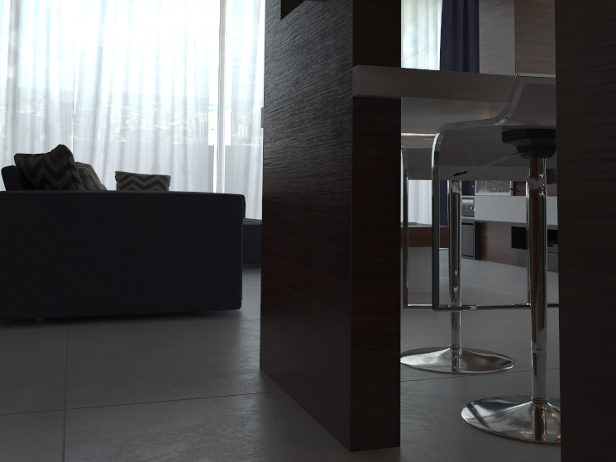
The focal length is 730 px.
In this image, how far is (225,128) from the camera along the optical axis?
6.45 m

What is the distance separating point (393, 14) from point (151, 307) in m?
1.82

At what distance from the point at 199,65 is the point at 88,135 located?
3.63 feet

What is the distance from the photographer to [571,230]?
0.82m

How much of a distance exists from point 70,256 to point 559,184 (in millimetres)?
2331

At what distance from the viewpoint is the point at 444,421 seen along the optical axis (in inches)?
66.0

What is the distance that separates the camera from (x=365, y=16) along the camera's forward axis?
1.45 m

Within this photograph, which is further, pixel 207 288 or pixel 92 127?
pixel 92 127

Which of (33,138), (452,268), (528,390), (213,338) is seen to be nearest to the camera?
(528,390)

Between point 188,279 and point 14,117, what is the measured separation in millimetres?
3546

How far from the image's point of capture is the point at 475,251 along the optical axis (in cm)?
577

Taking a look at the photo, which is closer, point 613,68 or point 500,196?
point 613,68

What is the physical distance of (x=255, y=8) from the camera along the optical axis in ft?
20.6

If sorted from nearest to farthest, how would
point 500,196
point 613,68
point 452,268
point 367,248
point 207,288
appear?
point 613,68 < point 367,248 < point 452,268 < point 207,288 < point 500,196

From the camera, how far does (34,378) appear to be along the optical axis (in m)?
2.05

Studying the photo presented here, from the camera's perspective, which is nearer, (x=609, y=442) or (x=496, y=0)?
(x=609, y=442)

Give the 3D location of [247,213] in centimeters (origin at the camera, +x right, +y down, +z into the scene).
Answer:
(-53, -16, 642)

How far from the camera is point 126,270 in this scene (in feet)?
9.51

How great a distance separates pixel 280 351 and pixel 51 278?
1243mm

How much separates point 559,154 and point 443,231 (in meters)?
2.97

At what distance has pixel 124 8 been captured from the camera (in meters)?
6.07

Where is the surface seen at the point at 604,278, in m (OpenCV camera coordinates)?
(0.31, 0.05, 0.77)

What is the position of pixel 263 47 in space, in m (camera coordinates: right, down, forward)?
(-0.40, -1.63, 6.37)
